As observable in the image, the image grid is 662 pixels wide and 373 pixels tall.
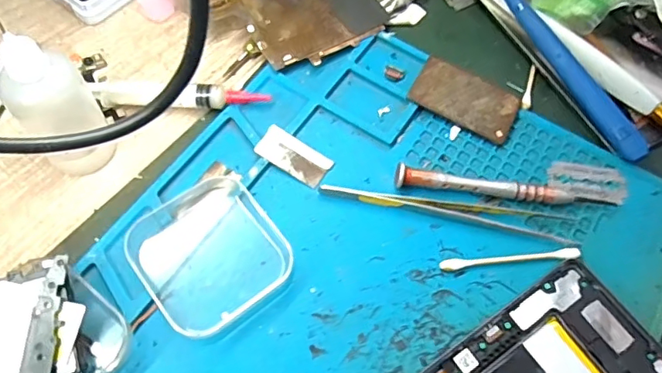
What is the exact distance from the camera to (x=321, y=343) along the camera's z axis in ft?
0.77

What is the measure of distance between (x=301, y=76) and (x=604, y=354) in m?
0.21

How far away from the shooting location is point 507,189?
0.884 feet

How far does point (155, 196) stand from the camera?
0.857ft

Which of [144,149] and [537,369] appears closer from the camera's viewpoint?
[537,369]

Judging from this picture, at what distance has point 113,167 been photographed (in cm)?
27.8

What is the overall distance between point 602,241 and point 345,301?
139 millimetres

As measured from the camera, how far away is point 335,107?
0.973 feet

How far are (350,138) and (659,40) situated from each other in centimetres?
20.6

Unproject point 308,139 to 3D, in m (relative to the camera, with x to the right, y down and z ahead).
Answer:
(-0.012, -0.026, 0.286)

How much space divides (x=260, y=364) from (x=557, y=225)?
0.17 meters

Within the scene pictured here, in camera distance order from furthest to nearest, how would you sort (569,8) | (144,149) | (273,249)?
(569,8), (144,149), (273,249)

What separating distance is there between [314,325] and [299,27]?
178 mm

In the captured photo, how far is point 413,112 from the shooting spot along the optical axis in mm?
297

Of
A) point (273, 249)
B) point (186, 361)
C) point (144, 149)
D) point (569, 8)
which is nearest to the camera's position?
point (186, 361)

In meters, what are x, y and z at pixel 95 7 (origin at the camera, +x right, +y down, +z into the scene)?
(-0.145, -0.110, 0.316)

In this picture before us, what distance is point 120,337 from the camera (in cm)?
22.7

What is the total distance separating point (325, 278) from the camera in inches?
9.85

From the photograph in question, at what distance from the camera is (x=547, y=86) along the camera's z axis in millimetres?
315

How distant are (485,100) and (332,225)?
12.0 cm

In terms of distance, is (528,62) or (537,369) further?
(528,62)

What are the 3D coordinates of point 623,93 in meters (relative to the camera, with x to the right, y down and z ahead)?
(0.171, -0.054, 0.300)

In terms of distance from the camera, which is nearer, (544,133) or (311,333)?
(311,333)
